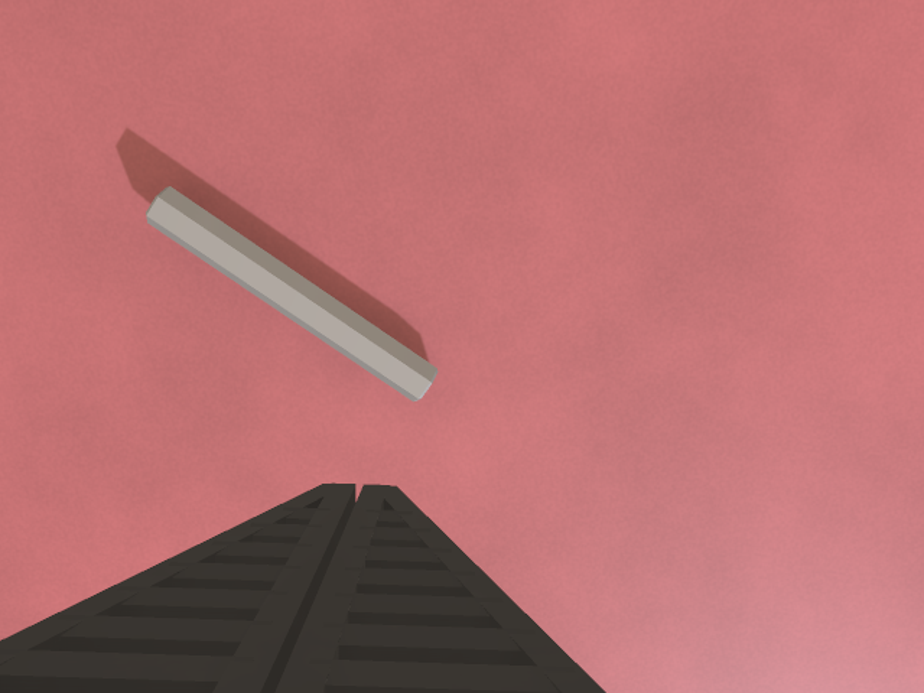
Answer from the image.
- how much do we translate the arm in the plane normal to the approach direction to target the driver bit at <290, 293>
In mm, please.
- left: 20mm, then up: 22mm
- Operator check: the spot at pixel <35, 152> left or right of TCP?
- left
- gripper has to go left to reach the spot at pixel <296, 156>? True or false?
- true
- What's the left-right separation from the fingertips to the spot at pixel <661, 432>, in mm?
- right: 53mm
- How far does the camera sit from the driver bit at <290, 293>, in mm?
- around 162mm
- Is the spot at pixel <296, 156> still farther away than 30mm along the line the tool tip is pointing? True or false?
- true
